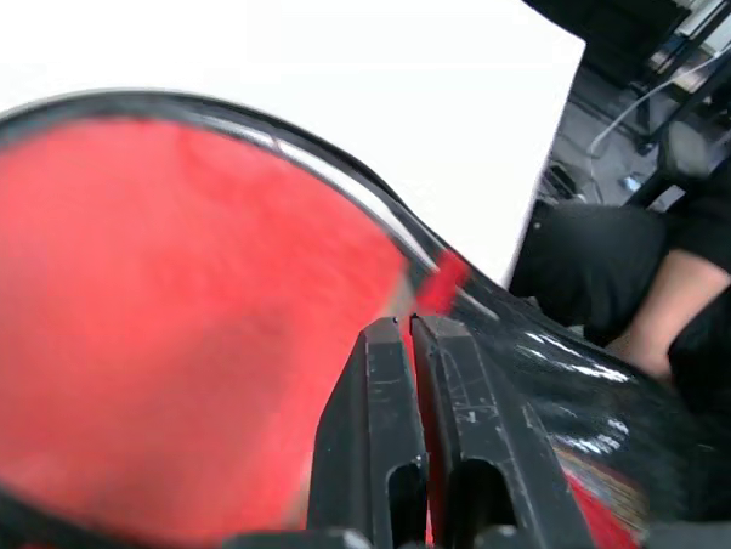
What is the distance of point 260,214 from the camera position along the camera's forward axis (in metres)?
0.17

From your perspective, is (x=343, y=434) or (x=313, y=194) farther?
(x=313, y=194)

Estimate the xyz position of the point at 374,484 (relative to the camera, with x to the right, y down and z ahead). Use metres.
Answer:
(0.001, 0.026, 0.058)

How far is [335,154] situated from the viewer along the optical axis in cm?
19.9

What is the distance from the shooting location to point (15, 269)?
0.505 feet

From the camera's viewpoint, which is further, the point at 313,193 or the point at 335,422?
the point at 313,193

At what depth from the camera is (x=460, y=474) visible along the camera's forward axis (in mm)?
61

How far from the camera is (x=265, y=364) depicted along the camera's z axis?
0.499 feet

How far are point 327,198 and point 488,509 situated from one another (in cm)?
14.1

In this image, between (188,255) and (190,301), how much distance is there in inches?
0.66

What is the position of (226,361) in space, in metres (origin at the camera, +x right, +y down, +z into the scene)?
(-0.044, 0.028, 0.150)

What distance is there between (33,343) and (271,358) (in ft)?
0.24

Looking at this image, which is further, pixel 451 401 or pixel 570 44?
pixel 570 44

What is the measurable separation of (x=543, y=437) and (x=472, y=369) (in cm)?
1.4

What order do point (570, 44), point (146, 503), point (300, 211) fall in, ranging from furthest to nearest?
point (570, 44) > point (300, 211) > point (146, 503)

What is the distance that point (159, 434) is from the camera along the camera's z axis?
0.14 meters

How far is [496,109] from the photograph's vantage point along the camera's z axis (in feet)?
1.24

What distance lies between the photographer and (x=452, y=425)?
6.5 centimetres

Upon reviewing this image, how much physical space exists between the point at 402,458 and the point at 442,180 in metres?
0.26

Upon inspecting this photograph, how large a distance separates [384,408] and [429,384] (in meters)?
0.01

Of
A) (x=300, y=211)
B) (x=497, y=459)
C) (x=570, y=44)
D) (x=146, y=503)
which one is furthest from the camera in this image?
(x=570, y=44)

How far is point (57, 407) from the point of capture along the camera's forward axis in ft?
0.45

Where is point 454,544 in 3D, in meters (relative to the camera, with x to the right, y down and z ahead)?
(0.012, 0.037, 0.064)
